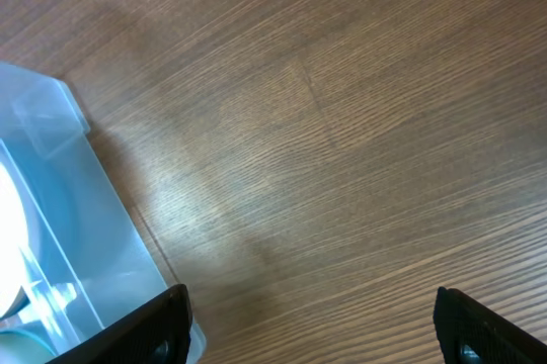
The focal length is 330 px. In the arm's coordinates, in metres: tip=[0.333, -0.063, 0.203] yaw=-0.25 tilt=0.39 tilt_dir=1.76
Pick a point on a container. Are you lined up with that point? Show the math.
Container: at (86, 273)
Going straight down, the gripper lands at: (362, 200)
Gap right in the picture ≈ -0.220 m
Gap up in the picture ≈ -0.056 m
Picture right, in the arm's axes = (cos(yaw), sin(yaw)) = (cos(-0.25), sin(-0.25)) = (0.969, -0.247)
Picture up, in the arm's axes = (-sin(yaw), cos(yaw)) = (0.247, 0.969)
Move = gap right · picture right + gap up · picture up = -0.220 · (0.969, -0.247) + (-0.056) · (0.247, 0.969) = (-0.227, 0.000) m
New position = tip + move = (0.333, -0.063) + (-0.227, 0.000) = (0.106, -0.063) m
Length of the move = √((-0.227)² + 0.000²) = 0.227 m
Lined up (within 0.02 m)? 0.227 ≥ 0.02, so no
